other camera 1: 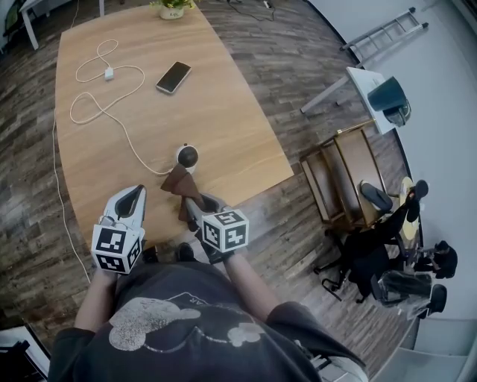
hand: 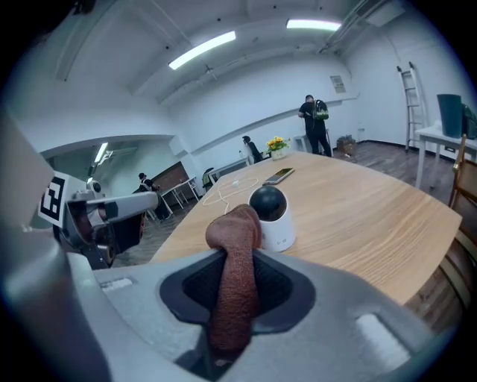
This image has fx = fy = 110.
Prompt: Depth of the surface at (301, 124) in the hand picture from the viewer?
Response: 256 centimetres

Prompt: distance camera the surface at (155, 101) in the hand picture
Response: 206 centimetres

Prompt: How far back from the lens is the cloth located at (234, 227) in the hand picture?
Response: 10 centimetres

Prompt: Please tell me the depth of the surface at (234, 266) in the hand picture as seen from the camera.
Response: 8 centimetres

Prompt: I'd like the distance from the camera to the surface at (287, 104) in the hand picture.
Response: 235 centimetres

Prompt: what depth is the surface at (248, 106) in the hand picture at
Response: 248 centimetres

